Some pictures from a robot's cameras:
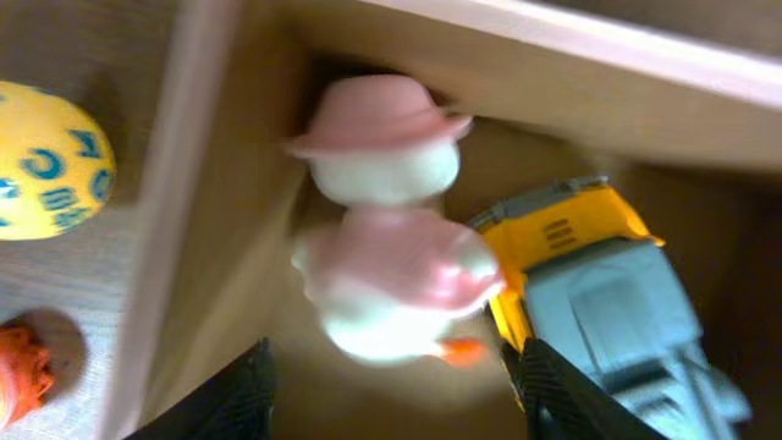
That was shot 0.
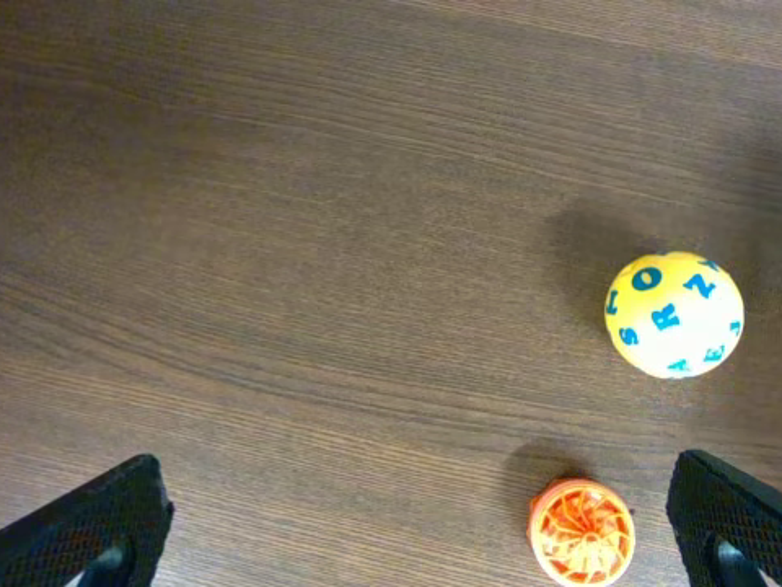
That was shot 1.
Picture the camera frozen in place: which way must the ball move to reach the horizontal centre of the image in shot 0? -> right
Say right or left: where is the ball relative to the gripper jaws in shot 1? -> right
